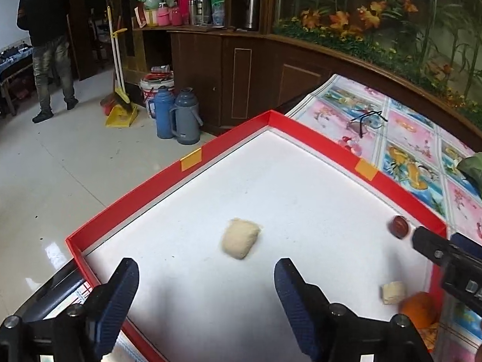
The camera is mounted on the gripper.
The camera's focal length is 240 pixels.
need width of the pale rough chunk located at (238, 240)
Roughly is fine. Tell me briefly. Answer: The pale rough chunk located at (238, 240) has a width of 2 centimeters.
